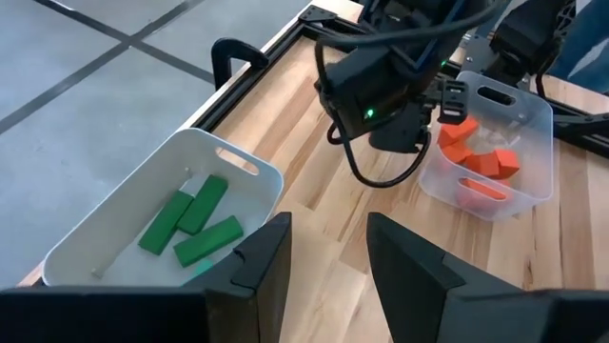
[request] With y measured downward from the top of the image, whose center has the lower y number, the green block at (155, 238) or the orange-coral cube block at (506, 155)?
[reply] the orange-coral cube block
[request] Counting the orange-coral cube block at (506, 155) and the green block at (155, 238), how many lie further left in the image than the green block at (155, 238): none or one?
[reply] none
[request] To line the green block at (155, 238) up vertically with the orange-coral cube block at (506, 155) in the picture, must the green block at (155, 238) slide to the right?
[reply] yes
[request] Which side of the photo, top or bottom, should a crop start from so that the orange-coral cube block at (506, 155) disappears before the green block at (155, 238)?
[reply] top
